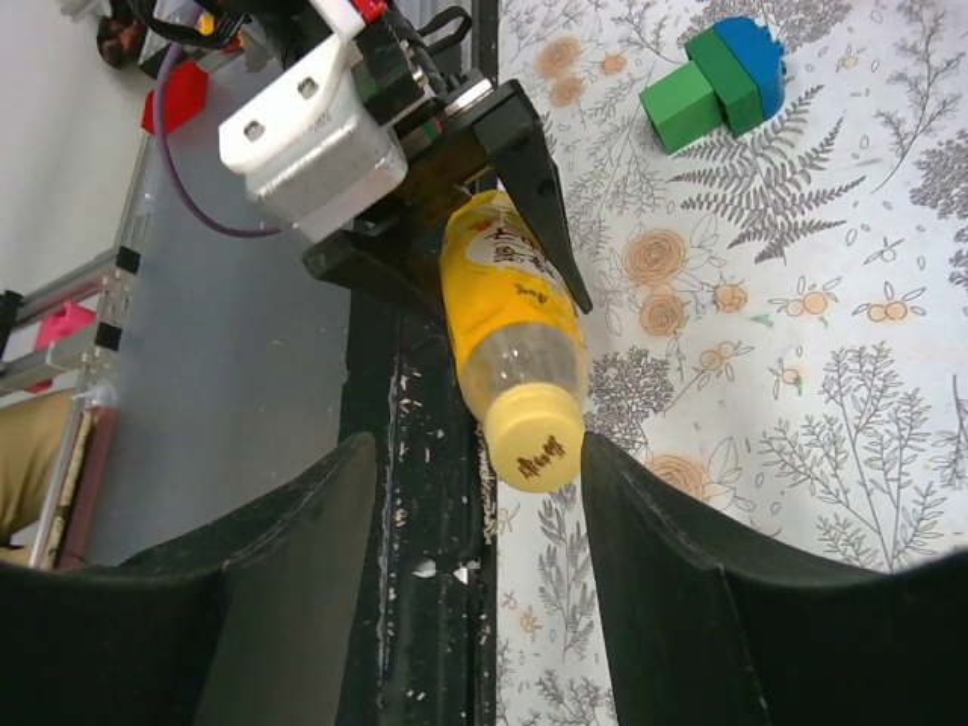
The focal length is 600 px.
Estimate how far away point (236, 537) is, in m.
0.082
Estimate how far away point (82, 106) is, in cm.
223.2
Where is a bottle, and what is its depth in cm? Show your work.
Location: (511, 316)
Endpoints: (455, 354), (579, 329)
Apparent size = sqrt((579 - 455)^2 + (354 - 329)^2) = 126 px
Real size: about 4.8 cm
Distance from the camera = focal length * real size / apparent size = 600 * 4.8 / 126 = 22.9 cm
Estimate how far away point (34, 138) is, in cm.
203.6
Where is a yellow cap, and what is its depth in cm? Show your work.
Location: (533, 424)
Endpoints: (533, 384), (533, 492)
Apparent size = 492 - 384 = 108 px
Real size: about 3.3 cm
Distance from the camera = focal length * real size / apparent size = 600 * 3.3 / 108 = 18.3 cm
